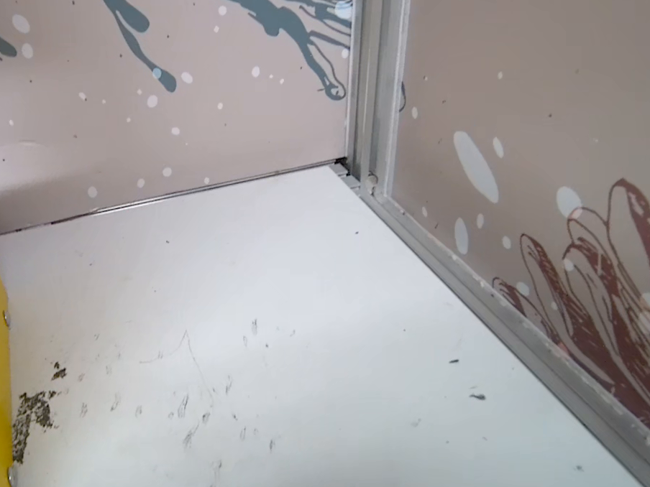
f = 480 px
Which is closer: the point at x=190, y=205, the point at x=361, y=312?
The point at x=361, y=312.
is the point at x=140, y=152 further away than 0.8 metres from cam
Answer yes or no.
No.
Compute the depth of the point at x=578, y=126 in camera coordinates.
0.328 metres.
